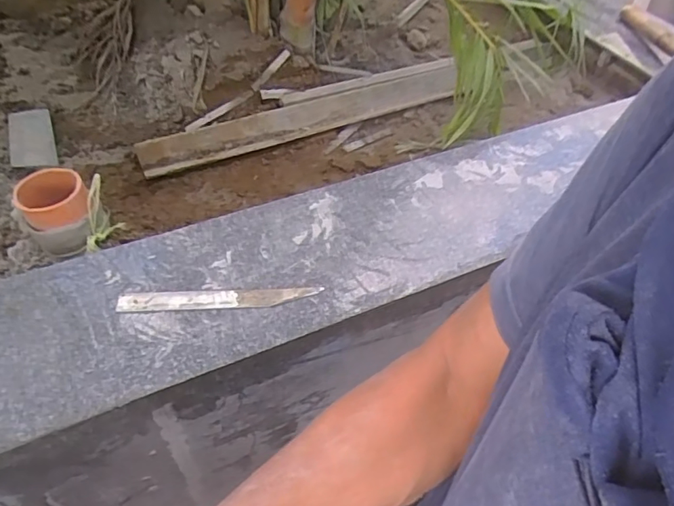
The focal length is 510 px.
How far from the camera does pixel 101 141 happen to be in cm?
94.3

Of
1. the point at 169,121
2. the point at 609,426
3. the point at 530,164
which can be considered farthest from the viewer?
the point at 169,121

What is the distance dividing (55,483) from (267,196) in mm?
519

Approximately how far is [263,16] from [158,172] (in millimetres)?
360

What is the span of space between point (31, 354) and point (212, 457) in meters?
0.28

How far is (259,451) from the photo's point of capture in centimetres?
73.9

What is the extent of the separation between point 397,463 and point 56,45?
1.29 meters

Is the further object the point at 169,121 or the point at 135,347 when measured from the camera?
the point at 169,121

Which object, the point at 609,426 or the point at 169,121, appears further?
the point at 169,121

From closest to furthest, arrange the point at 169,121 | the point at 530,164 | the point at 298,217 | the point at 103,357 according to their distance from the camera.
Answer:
the point at 103,357 → the point at 298,217 → the point at 530,164 → the point at 169,121

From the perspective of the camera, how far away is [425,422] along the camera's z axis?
324mm

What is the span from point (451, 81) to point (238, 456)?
0.82 metres

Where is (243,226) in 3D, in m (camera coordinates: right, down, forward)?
(-0.121, -0.034, 0.655)

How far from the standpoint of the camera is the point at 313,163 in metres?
0.92

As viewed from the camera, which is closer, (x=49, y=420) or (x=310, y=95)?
(x=49, y=420)

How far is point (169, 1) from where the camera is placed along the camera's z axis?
103.8 cm

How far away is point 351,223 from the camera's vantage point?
672 mm

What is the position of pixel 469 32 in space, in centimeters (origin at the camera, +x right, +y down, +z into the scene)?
(20.2, -33.9, 80.5)

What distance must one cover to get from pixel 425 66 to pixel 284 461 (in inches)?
36.69

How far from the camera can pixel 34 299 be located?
56.4 cm

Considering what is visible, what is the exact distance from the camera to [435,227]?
674 mm

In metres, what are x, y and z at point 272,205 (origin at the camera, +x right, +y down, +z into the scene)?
(-0.087, -0.063, 0.682)

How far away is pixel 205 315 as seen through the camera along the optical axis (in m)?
0.56
